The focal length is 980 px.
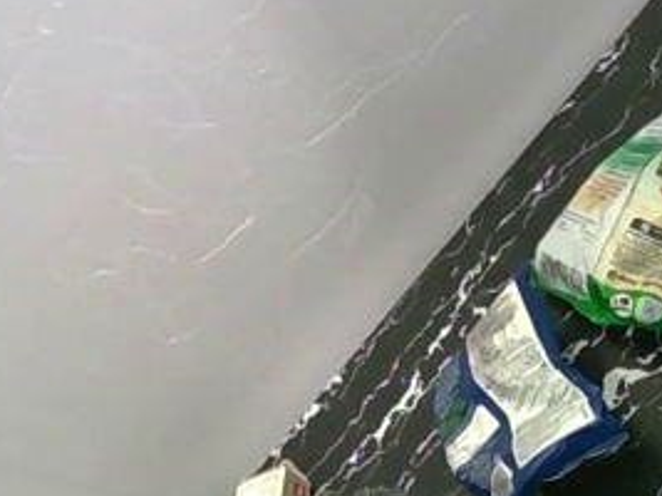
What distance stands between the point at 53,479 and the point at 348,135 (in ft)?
1.247

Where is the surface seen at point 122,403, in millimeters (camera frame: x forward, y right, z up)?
(824, -174, -131)

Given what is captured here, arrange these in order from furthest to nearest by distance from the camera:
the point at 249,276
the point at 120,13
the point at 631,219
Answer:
the point at 249,276
the point at 120,13
the point at 631,219

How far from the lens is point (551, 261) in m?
0.683

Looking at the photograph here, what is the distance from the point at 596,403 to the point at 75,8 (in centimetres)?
44.3

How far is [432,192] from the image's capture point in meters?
0.860

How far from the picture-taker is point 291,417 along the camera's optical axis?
85.6 centimetres

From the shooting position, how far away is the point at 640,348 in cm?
62.6

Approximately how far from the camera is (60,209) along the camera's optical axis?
75.4 centimetres

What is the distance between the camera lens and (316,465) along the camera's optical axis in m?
0.795

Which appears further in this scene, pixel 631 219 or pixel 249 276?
pixel 249 276

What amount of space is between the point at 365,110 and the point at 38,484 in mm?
414

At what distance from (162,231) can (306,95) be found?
0.508 feet

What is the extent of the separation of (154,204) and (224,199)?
0.054 meters

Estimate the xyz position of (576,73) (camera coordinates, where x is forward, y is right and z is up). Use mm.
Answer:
(850, 210, 147)

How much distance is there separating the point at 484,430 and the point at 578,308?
0.106 m

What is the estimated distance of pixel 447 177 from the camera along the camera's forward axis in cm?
86.0

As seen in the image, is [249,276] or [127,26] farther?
[249,276]

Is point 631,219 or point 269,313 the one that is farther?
point 269,313

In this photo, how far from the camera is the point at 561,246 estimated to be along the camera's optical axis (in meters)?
0.671

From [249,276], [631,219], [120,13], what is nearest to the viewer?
[631,219]

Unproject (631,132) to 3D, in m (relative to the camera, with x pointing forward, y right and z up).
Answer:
(0.760, 0.233, 0.088)

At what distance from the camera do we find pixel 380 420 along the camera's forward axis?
0.768 meters
